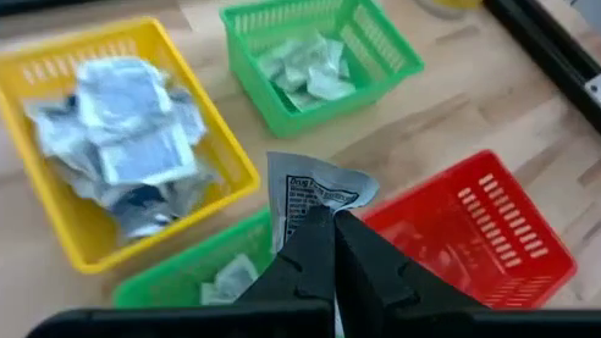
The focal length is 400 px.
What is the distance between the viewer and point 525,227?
328 millimetres

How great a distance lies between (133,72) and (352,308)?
23.3cm

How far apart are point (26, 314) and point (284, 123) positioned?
0.687 ft

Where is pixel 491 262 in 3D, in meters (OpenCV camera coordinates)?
(0.167, 0.082, 0.347)

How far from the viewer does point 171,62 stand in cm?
29.0

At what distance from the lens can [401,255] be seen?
0.078 meters

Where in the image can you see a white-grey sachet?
[315, 188]

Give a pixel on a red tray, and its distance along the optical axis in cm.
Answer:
(480, 238), 35.4 cm

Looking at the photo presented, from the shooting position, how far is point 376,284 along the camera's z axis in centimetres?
6.7

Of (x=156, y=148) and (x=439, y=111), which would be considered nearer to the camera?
(x=156, y=148)

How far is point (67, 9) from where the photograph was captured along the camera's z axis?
0.338 metres

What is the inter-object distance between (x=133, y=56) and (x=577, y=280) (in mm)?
440

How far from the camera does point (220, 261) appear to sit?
25.9 centimetres

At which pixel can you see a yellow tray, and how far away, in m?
(216,148), 0.277 m

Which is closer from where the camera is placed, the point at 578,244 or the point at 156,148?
the point at 156,148

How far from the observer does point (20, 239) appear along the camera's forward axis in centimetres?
25.4

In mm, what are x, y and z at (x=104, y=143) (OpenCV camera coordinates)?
(-117, -15, 235)

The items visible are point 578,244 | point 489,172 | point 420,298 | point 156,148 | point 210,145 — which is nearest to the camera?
point 420,298

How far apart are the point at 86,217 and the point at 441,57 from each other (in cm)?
40.2

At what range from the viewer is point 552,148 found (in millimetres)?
448
